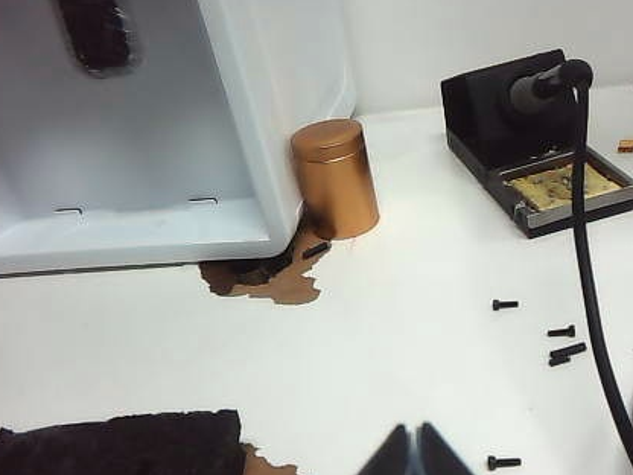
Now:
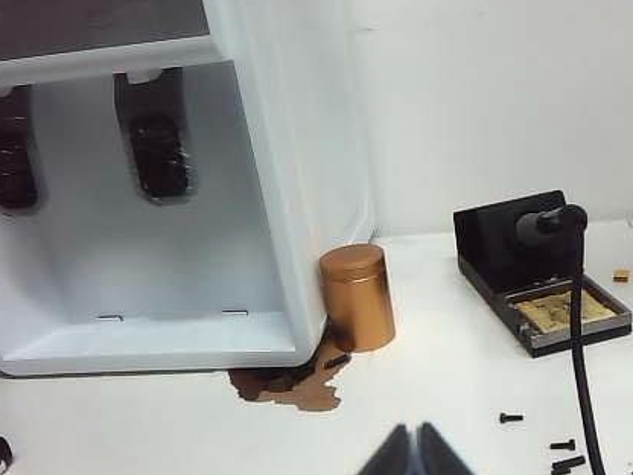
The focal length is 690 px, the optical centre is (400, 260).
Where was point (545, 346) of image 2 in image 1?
[543, 225]
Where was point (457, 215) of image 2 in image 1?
[444, 84]
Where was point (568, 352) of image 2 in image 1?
[568, 231]
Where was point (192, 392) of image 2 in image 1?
[160, 287]
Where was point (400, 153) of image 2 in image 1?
[381, 16]
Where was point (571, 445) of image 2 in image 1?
[570, 331]
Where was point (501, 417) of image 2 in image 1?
[494, 305]
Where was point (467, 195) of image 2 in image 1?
[456, 65]
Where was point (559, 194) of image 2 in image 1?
[558, 53]
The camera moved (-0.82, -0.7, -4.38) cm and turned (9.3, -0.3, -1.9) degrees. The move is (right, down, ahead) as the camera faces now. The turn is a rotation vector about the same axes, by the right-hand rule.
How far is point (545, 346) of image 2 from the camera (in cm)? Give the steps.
Match in image 1: (543, 225)
Lens distortion: small
Without the rotation = (543, 225) rotated by (-9.3, 0.3, 1.9) degrees = (547, 342)
Disparity in y = 342 - 346 = -4 px, too small to triangulate
Depth ≈ 45.1 cm
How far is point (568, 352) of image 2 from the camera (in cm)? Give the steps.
Match in image 1: (568, 231)
Lens distortion: small
Without the rotation = (568, 231) rotated by (-9.3, 0.3, 1.9) degrees = (572, 349)
Disparity in x = 572 - 568 = 4 px, too small to triangulate
Depth ≈ 45.0 cm
